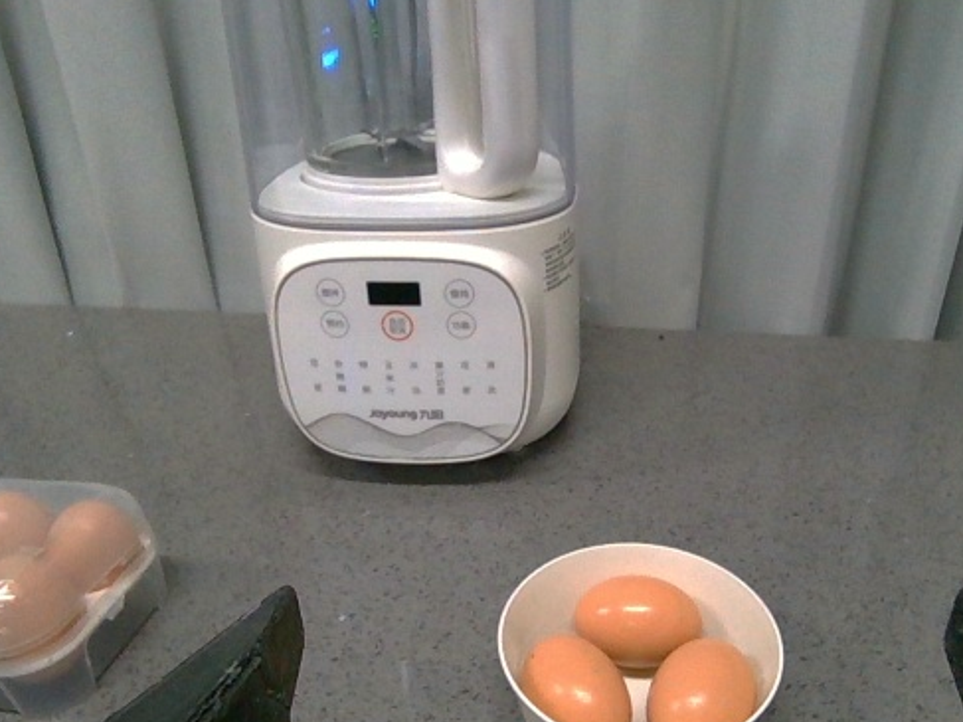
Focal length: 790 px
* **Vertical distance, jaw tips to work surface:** 21.7 cm.
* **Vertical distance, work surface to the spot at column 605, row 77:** 21.0 cm.
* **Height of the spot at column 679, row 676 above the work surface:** 4.1 cm.
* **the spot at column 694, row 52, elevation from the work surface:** 22.8 cm.
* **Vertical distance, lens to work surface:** 28.7 cm.
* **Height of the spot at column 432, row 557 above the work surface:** 0.0 cm.
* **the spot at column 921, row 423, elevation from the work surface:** 0.0 cm.
